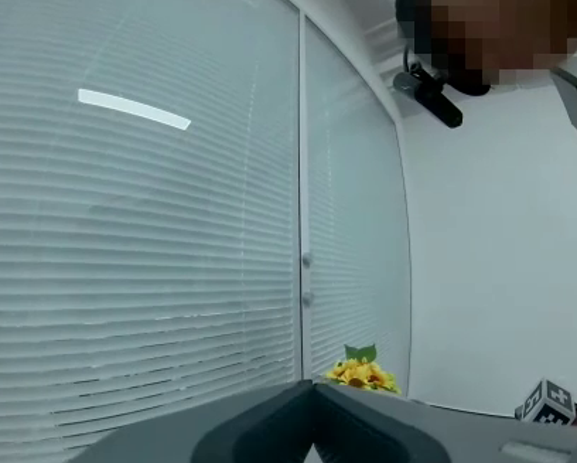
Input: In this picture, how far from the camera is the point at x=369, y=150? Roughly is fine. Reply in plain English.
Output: Estimated at 108 cm.
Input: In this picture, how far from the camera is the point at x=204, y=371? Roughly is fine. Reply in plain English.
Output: Estimated at 34 cm.
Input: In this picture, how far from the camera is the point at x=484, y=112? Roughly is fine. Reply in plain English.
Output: Estimated at 137 cm.
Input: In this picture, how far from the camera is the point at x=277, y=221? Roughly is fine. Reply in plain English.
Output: Estimated at 55 cm.
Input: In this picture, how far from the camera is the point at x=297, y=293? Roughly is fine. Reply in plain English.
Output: Estimated at 55 cm.
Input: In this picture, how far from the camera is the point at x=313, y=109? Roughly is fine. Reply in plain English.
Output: Estimated at 76 cm.
